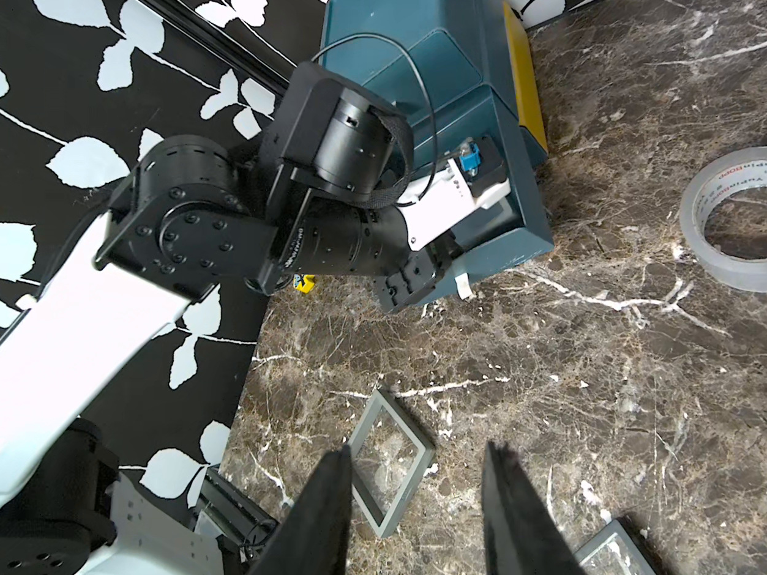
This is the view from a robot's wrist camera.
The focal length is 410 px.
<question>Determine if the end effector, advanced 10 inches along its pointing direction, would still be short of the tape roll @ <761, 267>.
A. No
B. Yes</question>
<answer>A.</answer>
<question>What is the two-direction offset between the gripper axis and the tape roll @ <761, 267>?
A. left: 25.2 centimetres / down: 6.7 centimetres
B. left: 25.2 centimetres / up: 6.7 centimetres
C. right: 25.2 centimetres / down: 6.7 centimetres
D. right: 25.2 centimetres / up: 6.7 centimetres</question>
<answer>C.</answer>
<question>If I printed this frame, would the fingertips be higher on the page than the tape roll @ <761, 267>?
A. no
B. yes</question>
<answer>A.</answer>
